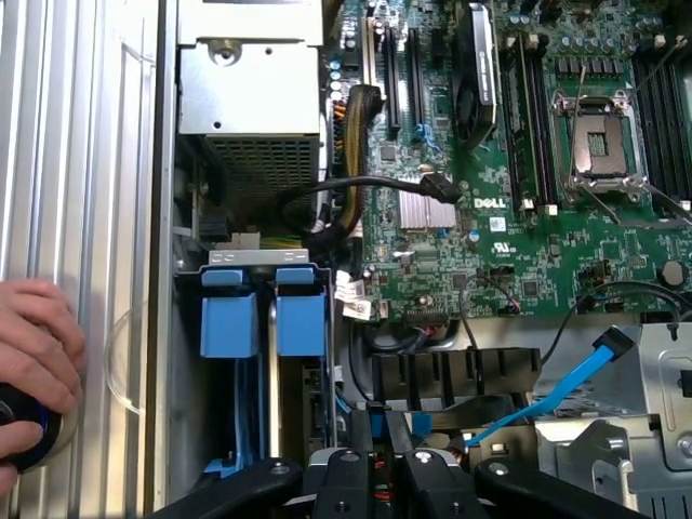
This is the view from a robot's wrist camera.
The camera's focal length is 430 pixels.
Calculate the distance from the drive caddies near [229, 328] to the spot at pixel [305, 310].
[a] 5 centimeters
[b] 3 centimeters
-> [b]
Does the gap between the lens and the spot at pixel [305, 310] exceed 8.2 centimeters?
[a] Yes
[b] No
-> [a]
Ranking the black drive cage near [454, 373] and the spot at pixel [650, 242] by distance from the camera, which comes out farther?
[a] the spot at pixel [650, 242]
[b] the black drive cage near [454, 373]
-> [a]
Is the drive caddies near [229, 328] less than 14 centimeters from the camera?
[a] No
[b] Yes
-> [a]
